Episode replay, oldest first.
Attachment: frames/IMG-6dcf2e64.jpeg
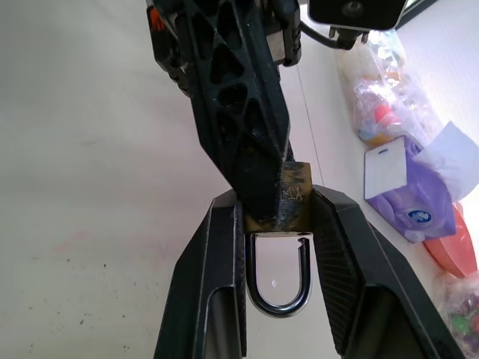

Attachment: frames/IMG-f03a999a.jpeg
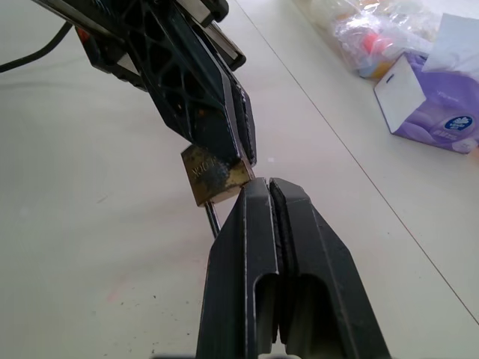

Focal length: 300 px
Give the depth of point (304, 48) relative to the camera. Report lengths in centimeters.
Roughly 45.5 centimeters.
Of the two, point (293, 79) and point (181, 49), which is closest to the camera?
Point (181, 49).
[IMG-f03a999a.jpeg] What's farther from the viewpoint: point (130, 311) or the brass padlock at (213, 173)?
Point (130, 311).
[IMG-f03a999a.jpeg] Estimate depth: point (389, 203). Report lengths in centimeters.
Roughly 29.3 centimeters.
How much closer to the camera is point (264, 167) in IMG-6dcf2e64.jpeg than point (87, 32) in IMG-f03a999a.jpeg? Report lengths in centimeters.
2.4 centimeters.
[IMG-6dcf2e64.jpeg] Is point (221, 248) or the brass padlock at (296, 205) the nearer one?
Point (221, 248).
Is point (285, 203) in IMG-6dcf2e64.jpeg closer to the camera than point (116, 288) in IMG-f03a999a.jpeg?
Yes.
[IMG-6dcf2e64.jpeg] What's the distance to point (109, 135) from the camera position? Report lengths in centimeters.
Roughly 19.5 centimeters.
